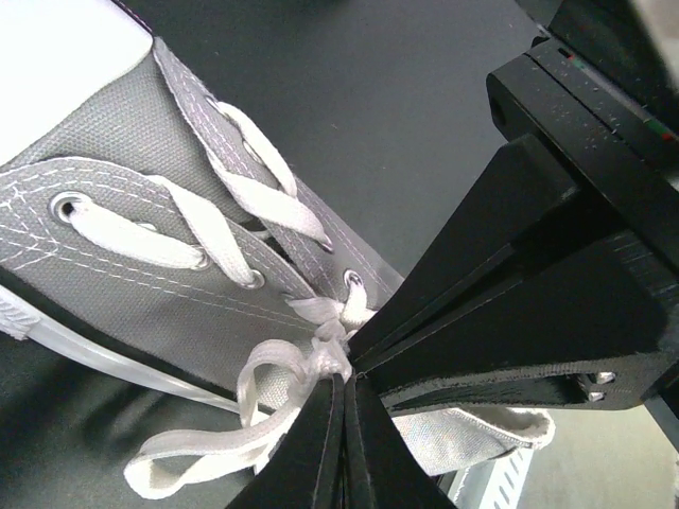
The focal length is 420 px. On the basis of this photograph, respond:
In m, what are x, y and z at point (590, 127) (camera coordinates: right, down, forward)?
(0.048, -0.025, 0.079)

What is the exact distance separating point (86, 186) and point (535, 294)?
99mm

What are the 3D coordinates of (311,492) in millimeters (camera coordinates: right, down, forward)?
(-4, 29, 51)

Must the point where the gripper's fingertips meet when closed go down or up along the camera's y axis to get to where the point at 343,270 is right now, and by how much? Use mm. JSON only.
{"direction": "up", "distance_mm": 29}

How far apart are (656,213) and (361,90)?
0.20 meters

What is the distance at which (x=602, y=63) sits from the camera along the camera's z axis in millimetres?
81

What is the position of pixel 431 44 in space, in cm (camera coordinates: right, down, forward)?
(6.7, -15.8, 30.6)

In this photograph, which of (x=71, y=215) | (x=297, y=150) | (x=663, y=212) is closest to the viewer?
(x=663, y=212)

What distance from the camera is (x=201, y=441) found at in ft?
0.37

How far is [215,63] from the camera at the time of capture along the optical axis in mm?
176

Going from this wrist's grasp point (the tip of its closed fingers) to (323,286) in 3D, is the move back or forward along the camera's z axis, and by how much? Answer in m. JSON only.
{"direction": "forward", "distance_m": 0.025}

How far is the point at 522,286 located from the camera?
3.06 inches

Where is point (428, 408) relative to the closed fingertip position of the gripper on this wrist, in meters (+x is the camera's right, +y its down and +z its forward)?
(0.023, 0.007, 0.014)

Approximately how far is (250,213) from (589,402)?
10.0cm

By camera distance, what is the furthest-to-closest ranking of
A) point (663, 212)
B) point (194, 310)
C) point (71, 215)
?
point (194, 310), point (71, 215), point (663, 212)

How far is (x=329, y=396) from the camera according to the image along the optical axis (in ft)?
0.26

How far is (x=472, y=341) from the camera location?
3.19 inches

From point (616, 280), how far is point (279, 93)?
0.17m

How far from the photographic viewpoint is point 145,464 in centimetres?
11.6

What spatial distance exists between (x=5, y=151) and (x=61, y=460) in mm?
88

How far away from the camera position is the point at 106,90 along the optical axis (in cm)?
10.0

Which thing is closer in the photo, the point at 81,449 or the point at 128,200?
the point at 128,200

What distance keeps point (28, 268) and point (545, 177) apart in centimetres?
11.5

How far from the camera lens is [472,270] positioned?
0.277 feet

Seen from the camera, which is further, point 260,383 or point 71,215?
point 260,383

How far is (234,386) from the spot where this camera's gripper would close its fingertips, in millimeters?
48

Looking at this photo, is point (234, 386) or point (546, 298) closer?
point (546, 298)
